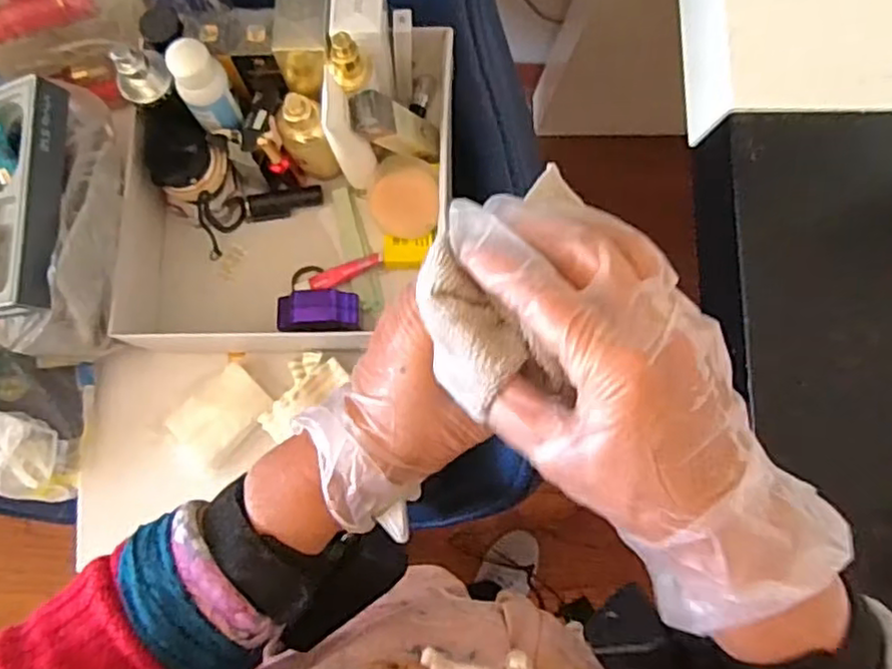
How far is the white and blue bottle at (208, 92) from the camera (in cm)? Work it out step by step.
Opposite edges: (183, 37), (225, 135)
Physical span ≈ 9.4 cm
Span in pixels = √((225 - 183)² + (135 - 37)²) = 107 px
Focal length ≈ 680 px
Distance from the camera = focal length × physical span / span in pixels = 680 × 9.4 / 107 = 59.7 cm
